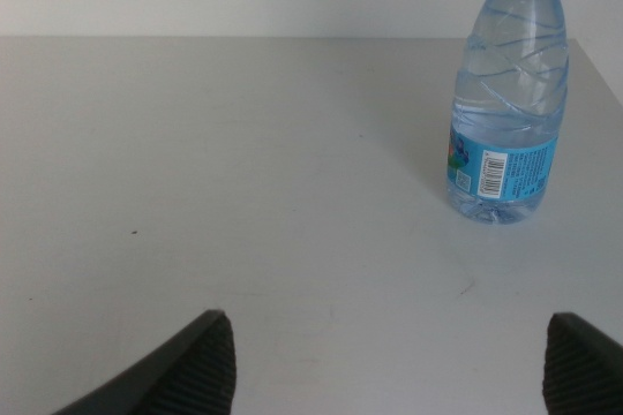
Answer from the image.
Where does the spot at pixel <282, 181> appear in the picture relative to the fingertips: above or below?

Above

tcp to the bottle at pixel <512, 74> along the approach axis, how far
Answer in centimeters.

About 19.3 centimeters

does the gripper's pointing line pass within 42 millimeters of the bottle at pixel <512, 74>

No

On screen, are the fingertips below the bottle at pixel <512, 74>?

Yes

